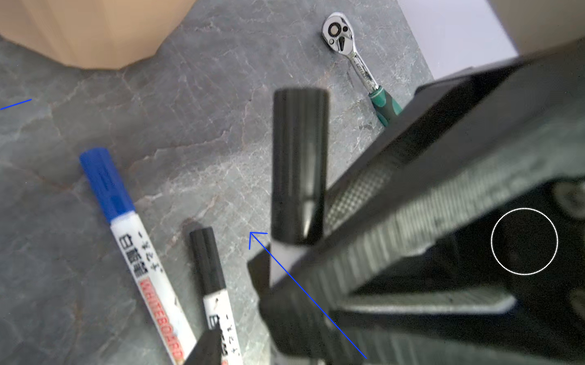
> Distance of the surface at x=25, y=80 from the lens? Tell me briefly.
About 12.5 centimeters from the camera.
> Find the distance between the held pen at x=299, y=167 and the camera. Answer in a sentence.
The held pen at x=299, y=167 sits about 6.3 centimeters away.
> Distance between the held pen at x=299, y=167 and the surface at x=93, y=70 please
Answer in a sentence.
It comes to 15.2 centimeters.
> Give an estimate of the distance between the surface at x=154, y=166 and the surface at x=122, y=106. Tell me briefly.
3.7 centimeters
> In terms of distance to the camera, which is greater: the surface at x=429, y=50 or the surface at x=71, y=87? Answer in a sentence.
The surface at x=429, y=50 is the more distant one.
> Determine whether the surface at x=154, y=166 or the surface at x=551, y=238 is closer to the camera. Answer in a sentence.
The surface at x=551, y=238 is closer.
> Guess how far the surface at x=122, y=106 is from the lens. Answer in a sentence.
Its depth is about 15.2 centimeters.
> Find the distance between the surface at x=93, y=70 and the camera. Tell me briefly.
Around 14.7 centimeters.
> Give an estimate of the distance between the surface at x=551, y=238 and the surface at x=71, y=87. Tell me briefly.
Straight line: 19.4 centimeters.
